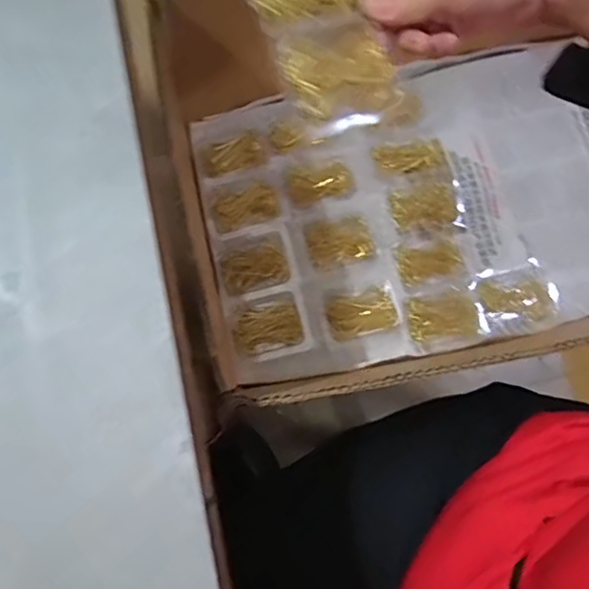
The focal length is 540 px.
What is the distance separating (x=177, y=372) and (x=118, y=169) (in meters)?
0.122

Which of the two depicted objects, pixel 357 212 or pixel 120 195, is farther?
pixel 357 212

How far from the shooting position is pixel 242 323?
589 mm

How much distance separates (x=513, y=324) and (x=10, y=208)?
0.531 metres

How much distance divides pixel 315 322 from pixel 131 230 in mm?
326

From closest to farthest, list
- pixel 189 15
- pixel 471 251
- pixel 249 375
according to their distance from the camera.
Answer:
1. pixel 189 15
2. pixel 249 375
3. pixel 471 251

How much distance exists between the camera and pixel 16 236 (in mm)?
291

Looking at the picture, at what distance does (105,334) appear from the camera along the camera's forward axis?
285 millimetres

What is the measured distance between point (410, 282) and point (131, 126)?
1.286 ft

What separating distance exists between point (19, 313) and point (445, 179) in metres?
0.502

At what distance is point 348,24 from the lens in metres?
0.349

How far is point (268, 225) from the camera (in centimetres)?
60.6

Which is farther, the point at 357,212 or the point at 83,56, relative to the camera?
the point at 357,212

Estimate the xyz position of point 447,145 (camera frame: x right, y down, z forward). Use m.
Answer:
(0.185, -0.183, 0.655)

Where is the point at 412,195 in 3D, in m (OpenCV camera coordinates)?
(0.138, -0.118, 0.635)

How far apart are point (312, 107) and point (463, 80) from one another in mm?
414

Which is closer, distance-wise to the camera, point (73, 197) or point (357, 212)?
point (73, 197)

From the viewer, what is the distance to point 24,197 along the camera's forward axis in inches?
11.71

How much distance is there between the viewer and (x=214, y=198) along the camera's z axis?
2.005ft

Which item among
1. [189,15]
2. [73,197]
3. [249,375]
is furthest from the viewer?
[249,375]

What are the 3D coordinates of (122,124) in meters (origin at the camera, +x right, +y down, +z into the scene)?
(-0.103, -0.101, 0.309)

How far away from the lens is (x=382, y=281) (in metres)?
0.616

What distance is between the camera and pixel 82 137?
0.307m
